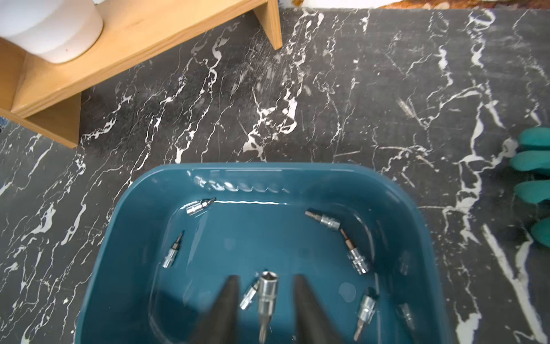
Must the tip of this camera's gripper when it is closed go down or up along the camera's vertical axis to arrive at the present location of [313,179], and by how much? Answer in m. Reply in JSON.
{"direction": "up", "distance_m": 0.046}

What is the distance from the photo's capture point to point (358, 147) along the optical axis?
0.22m

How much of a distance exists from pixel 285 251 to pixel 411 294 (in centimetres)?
10.1

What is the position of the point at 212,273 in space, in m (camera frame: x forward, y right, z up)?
(0.200, -0.056, -0.096)

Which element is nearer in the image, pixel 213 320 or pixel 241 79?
pixel 213 320

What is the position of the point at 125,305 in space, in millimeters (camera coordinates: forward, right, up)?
(175, -129, -111)

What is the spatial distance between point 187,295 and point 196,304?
13mm

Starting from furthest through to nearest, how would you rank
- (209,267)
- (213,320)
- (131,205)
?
1. (209,267)
2. (131,205)
3. (213,320)

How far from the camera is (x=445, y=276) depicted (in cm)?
16.4

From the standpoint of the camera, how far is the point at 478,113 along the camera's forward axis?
0.20 meters

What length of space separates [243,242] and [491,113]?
0.29 m

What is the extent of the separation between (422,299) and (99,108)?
1.557 feet

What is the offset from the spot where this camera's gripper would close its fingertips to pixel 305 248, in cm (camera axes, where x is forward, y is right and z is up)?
(9.5, 3.7, -1.7)

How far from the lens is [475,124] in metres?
0.20

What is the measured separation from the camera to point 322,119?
9.40 inches

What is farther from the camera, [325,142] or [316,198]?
[325,142]

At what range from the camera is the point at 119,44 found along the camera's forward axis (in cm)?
25.6

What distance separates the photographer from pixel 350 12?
0.955 ft

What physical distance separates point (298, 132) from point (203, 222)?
152 millimetres

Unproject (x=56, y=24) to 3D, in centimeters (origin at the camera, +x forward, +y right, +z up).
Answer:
(23.6, -25.7, 17.2)

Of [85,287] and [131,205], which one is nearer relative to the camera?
[131,205]

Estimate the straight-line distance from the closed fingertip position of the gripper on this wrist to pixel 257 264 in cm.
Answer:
10.5

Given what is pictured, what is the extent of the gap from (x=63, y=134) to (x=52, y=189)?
0.256ft

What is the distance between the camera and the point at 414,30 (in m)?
0.26

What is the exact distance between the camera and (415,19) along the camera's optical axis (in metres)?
0.26

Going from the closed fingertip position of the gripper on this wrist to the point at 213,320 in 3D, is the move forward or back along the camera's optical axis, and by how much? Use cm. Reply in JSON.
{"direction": "back", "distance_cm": 1.9}

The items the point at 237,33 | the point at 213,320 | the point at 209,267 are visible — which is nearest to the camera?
the point at 213,320
